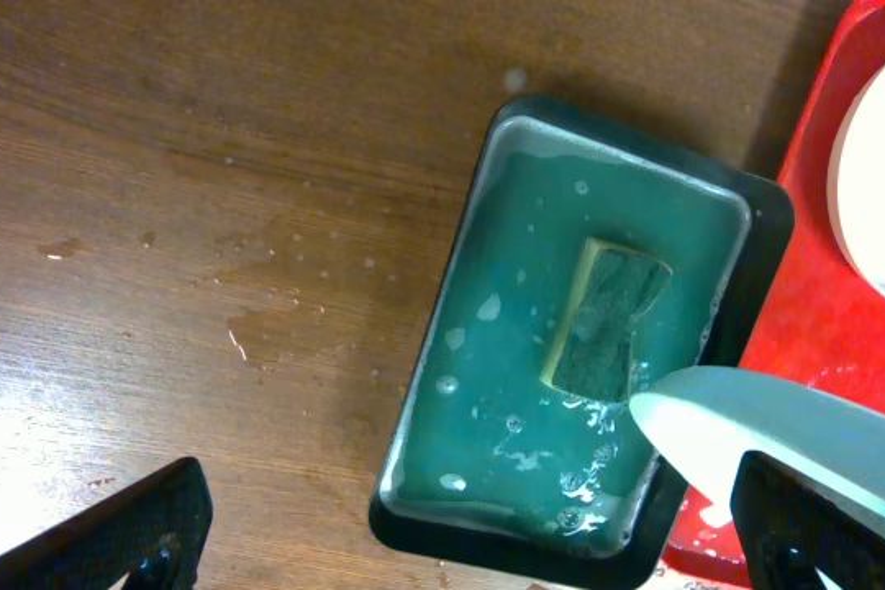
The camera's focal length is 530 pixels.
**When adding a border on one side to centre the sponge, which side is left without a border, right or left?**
left

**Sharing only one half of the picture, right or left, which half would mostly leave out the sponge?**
left

